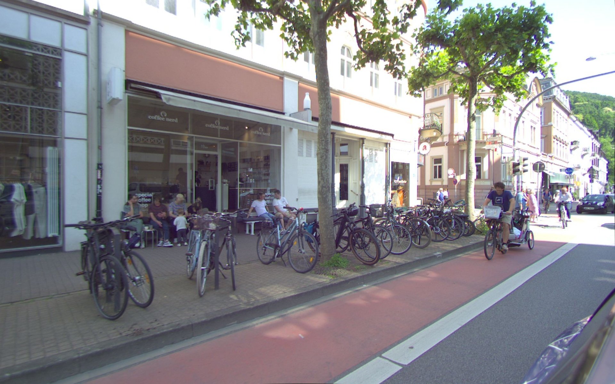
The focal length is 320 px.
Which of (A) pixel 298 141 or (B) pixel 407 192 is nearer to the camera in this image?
(A) pixel 298 141

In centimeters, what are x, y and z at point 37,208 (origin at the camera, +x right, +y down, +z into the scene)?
(-621, 45, 742)

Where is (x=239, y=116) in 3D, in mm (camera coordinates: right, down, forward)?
(-1595, -1727, 7917)

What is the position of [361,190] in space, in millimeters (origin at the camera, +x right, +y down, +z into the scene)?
(2800, 84, 15461)

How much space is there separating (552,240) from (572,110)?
5969cm

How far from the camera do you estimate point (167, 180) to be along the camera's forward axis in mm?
14277

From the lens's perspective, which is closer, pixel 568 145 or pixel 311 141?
pixel 311 141

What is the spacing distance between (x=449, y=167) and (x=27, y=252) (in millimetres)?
30811

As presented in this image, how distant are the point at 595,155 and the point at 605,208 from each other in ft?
232

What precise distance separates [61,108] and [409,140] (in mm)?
15700

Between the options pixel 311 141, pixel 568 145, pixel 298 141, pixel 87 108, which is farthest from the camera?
pixel 568 145

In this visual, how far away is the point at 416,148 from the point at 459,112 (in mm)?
14452

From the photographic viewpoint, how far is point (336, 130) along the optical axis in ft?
45.8

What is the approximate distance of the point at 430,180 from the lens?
105 ft

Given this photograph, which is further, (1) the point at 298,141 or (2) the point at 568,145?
(2) the point at 568,145

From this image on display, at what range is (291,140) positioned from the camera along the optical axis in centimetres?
1210

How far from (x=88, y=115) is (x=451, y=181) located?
29.4 metres

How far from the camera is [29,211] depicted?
23.1 ft

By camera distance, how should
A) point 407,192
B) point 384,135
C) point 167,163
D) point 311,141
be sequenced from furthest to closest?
point 407,192 > point 384,135 > point 167,163 > point 311,141

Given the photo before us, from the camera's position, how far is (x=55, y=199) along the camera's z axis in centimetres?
736

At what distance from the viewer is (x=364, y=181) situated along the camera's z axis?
15.5m

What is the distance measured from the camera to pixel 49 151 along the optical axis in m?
7.29

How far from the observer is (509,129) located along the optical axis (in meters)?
31.0
